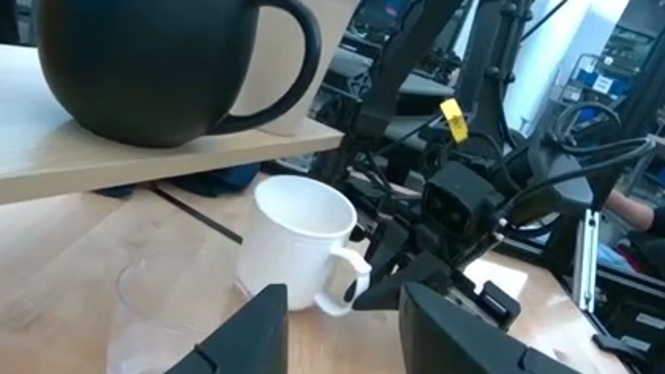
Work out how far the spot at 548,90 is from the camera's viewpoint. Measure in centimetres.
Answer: It's 458.8 centimetres away.
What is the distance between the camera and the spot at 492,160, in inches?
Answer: 18.9 inches from the camera.
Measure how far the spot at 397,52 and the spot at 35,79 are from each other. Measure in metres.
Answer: 0.439 metres or so.
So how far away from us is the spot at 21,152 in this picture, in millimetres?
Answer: I'd say 205 millimetres.
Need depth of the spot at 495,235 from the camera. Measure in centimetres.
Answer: That's 43.7 centimetres.
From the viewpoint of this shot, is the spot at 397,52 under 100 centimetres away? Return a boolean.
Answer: true
